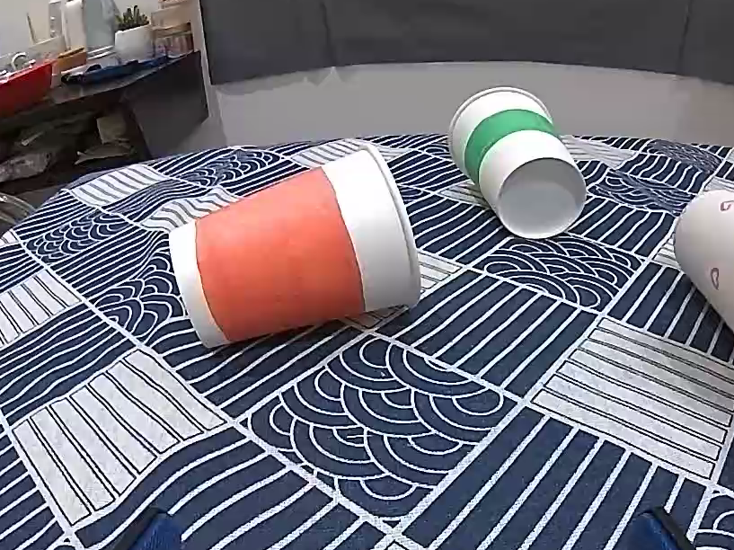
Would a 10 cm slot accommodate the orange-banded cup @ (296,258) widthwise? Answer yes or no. Yes.
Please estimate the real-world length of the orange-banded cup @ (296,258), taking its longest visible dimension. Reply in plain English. 9.1 cm, roughly.
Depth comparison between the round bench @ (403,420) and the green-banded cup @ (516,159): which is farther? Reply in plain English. That would be the green-banded cup.
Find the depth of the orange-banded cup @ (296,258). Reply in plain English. Its depth is about 20.1 cm.
